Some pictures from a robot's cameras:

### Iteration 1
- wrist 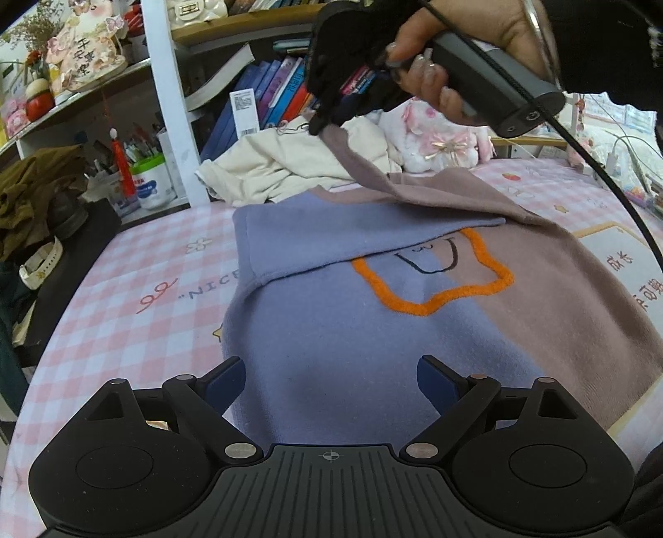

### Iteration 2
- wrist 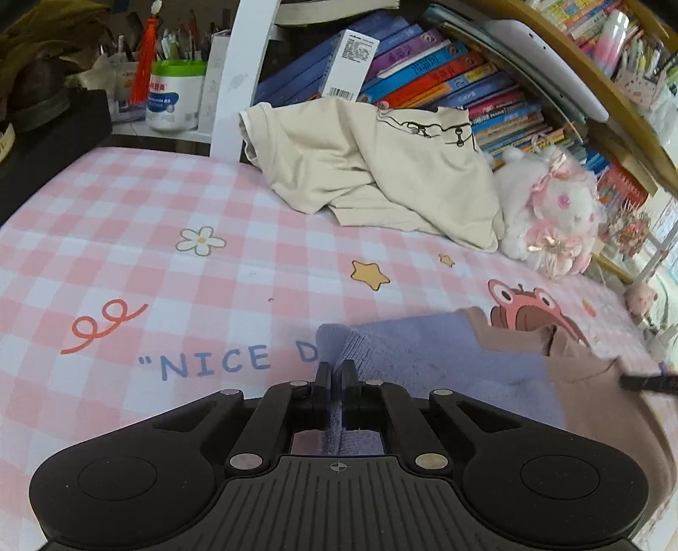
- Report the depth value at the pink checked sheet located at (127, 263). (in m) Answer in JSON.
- {"value_m": 0.190}
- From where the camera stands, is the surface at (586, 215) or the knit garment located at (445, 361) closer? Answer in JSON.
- {"value": "knit garment located at (445, 361)"}
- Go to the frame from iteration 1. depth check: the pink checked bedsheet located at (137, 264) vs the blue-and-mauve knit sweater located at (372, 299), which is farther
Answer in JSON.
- {"value": "pink checked bedsheet"}
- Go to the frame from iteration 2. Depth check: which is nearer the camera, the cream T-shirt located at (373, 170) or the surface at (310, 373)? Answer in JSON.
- {"value": "surface at (310, 373)"}
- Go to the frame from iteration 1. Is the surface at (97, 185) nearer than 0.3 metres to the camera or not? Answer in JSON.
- {"value": false}
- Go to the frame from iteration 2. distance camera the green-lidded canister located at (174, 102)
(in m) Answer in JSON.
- {"value_m": 0.325}
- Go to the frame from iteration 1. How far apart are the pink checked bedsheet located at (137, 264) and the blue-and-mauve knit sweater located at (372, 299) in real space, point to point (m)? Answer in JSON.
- {"value_m": 0.336}
